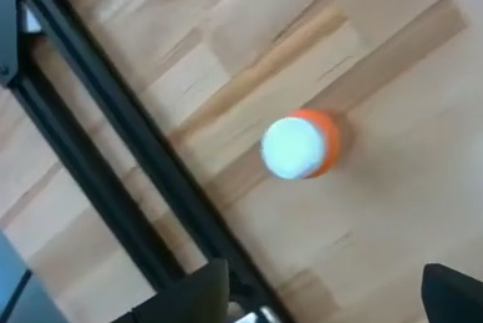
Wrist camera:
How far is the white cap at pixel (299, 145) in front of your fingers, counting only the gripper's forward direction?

7.3 cm

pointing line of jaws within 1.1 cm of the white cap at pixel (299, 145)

No

